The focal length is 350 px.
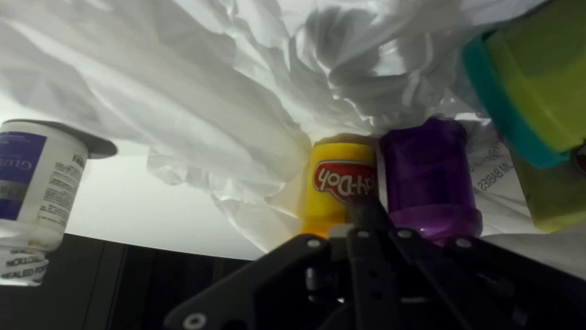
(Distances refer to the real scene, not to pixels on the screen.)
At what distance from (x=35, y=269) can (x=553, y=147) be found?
0.771 feet

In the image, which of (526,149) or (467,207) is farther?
(467,207)

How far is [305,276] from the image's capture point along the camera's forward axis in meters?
0.112

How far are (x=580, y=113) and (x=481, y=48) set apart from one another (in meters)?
0.037

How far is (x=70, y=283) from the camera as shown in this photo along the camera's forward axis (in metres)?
1.578

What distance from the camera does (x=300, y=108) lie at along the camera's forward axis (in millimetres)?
169

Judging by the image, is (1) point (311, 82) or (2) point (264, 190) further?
(2) point (264, 190)

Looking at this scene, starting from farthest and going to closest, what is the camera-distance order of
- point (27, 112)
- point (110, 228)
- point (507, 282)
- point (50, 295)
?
point (50, 295) → point (110, 228) → point (27, 112) → point (507, 282)

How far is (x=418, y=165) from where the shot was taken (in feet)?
0.539

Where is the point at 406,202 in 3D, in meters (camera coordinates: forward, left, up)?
(0.161, -0.052, -0.017)

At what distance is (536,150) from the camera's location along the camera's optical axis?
117 millimetres

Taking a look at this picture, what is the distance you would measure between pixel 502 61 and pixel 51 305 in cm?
185.6

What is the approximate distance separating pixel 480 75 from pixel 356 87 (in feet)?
0.160

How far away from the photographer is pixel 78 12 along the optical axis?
138 millimetres

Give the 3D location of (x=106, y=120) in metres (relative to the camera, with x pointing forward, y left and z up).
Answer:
(0.189, 0.098, 0.023)

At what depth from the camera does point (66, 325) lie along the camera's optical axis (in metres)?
1.519

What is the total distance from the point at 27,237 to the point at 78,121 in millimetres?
64

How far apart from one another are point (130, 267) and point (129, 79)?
1.918m

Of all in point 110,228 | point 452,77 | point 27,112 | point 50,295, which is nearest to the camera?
point 452,77

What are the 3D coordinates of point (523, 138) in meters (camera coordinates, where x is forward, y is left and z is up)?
(0.118, -0.078, 0.009)

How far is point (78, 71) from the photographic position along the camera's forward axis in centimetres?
16.1

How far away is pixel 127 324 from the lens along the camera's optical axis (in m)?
1.747

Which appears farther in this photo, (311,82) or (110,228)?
(110,228)
